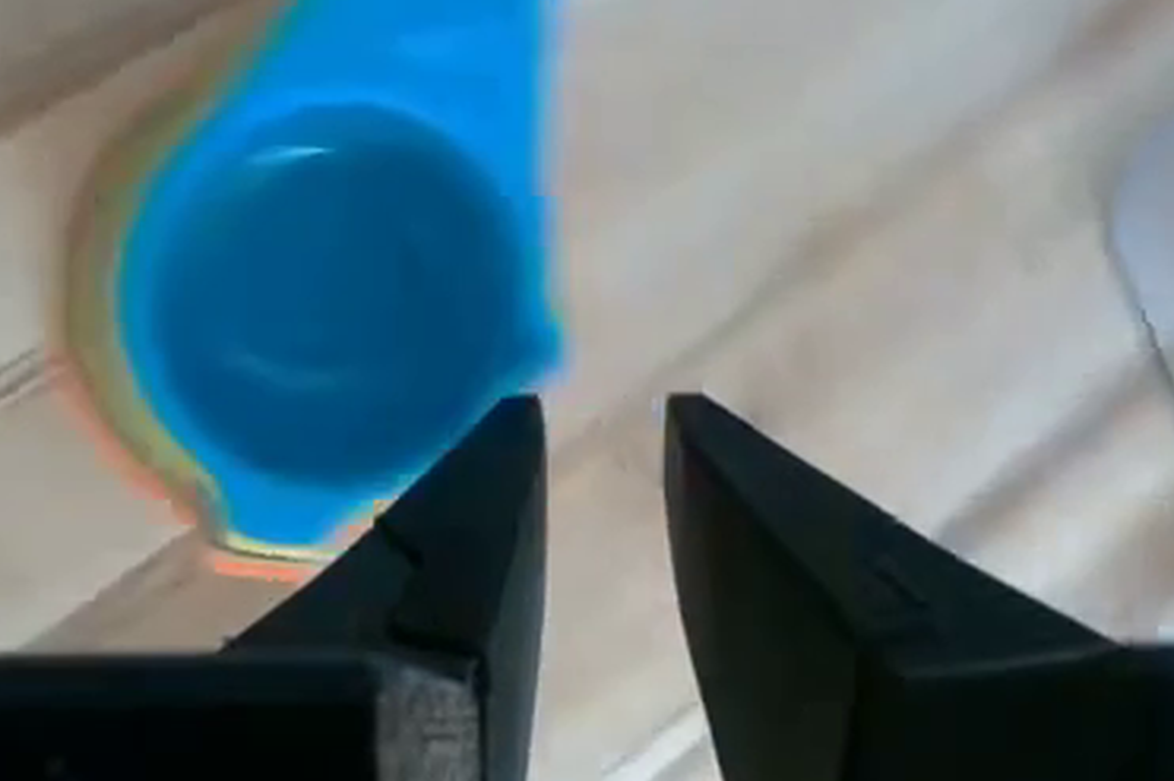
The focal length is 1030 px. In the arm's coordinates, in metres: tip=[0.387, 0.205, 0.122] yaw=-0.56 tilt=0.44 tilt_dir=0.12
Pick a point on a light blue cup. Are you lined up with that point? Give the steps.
Light blue cup: pixel (333, 324)
Where the gripper would land: (453, 345)
Offset right in the picture ≈ -0.019 m
Offset up in the picture ≈ 0.004 m
Picture right, in the arm's axes = (cos(yaw), sin(yaw)) = (cos(-0.56), sin(-0.56)) = (0.847, -0.531)
Picture up, in the arm's axes = (-sin(yaw), cos(yaw)) = (0.531, 0.847)
Move = offset right * picture right + offset up * picture up = -0.019 * (0.847, -0.531) + 0.004 * (0.531, 0.847) = (-0.014, 0.013) m
New position = tip + move = (0.387, 0.205) + (-0.014, 0.013) = (0.373, 0.218) m
Length of the move = sqrt((-0.014)^2 + 0.013^2) = 0.019 m
Lined up (within 0.02 m)? 0.019 < 0.02, so yes
